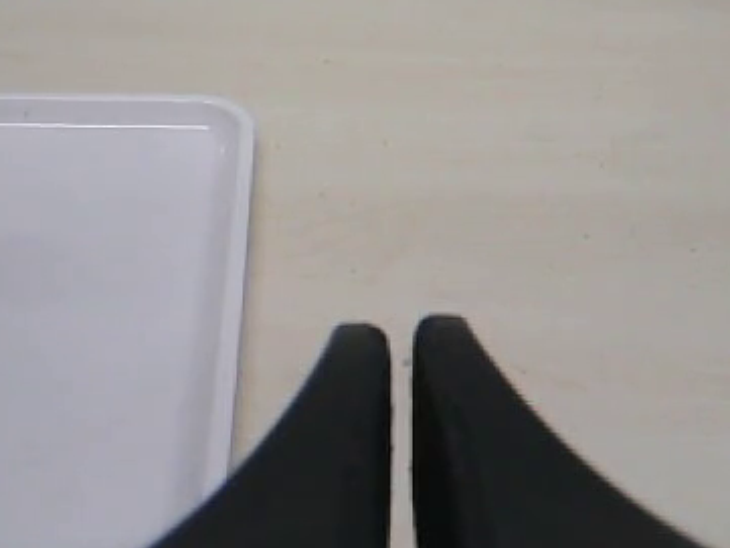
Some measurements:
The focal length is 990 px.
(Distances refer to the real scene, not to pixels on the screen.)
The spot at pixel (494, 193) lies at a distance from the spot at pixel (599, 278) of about 0.069 metres.
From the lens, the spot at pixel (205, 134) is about 0.494 metres away.
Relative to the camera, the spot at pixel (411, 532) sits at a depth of 0.328 metres.
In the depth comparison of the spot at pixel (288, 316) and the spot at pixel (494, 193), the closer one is the spot at pixel (288, 316).
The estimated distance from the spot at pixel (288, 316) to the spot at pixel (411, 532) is 0.104 metres.
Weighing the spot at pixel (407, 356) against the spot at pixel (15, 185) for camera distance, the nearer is the spot at pixel (407, 356).
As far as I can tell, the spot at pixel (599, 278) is 0.420 metres from the camera.
